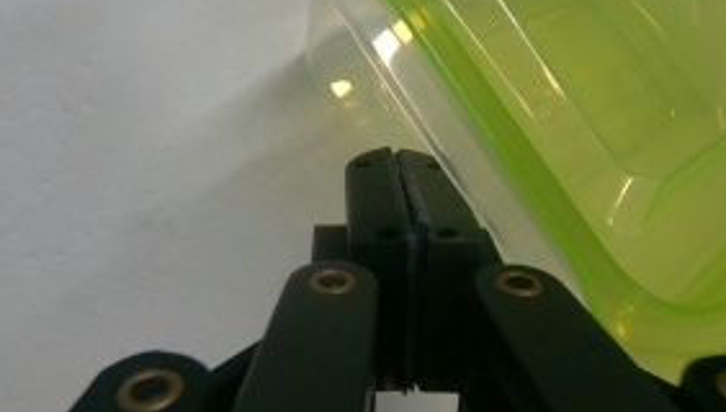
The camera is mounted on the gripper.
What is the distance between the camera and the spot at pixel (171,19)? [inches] 5.0 inches
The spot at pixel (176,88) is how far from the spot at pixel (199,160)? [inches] 0.7 inches
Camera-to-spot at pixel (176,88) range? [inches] 4.7 inches
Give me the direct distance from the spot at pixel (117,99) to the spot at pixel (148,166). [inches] 0.7 inches
